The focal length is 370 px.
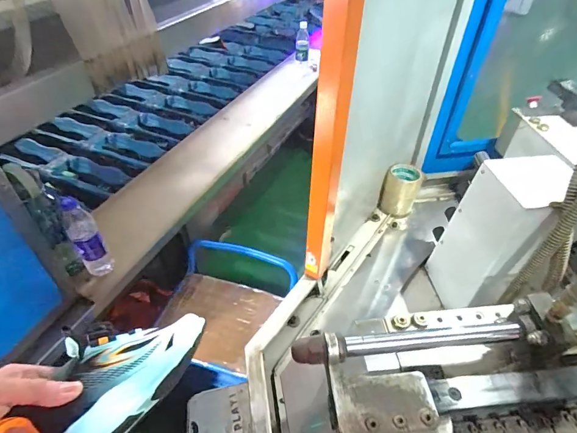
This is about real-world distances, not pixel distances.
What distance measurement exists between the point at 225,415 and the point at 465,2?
0.916 m

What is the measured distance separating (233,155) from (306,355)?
3.017 ft

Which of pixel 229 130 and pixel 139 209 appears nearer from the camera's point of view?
pixel 139 209

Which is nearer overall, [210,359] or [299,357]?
[299,357]

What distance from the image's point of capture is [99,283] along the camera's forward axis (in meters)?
0.968

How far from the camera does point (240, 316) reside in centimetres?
109.5

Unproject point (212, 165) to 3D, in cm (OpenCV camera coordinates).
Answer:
(-24.9, -16.7, 120.1)

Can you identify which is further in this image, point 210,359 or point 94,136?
point 94,136

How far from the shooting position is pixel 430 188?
3.638 ft

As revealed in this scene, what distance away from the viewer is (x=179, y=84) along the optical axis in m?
1.807

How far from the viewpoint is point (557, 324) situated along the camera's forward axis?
43.8 centimetres

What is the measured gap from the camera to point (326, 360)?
0.432 m

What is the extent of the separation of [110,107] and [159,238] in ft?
3.092

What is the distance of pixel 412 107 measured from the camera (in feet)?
3.177

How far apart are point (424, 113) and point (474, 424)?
730 millimetres

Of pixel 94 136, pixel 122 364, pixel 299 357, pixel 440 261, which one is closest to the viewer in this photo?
pixel 122 364

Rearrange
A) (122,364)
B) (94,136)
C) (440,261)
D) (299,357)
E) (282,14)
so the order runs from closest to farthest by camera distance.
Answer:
1. (122,364)
2. (299,357)
3. (440,261)
4. (94,136)
5. (282,14)

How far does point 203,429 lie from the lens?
0.581 metres

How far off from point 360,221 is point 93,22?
3.132ft

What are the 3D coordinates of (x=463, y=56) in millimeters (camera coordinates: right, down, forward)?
(408, -374, 856)

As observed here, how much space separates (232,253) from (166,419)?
31.61 inches

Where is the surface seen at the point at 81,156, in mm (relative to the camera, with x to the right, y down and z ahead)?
(-800, -232, 1416)

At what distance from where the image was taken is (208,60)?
200.6 centimetres
